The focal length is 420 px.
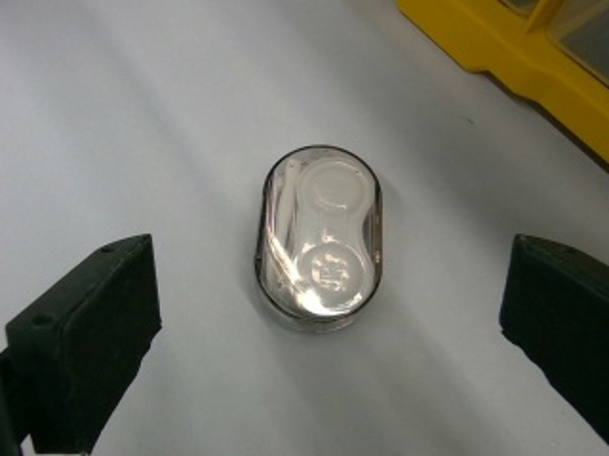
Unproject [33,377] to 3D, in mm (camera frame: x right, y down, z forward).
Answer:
(-40, 22, 59)

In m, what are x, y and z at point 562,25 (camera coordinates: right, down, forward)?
(0.095, -0.075, 0.155)

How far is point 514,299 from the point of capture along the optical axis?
0.301ft

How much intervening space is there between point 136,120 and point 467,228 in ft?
0.45

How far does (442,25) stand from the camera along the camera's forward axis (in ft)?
0.60

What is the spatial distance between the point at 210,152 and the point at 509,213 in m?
0.12

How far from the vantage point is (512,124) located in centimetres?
17.4

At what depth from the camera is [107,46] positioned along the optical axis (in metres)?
0.19

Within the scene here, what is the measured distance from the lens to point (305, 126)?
0.559 feet

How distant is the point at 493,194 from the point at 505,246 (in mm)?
21

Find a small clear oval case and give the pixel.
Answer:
[318, 238]

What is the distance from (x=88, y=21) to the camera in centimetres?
19.2

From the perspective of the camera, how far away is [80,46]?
0.609 feet

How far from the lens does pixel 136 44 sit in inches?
7.36

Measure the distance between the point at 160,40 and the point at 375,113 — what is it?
104 millimetres

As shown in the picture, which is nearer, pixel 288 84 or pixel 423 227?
pixel 423 227

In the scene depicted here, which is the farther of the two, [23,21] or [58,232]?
[23,21]

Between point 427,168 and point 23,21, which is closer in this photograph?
point 427,168
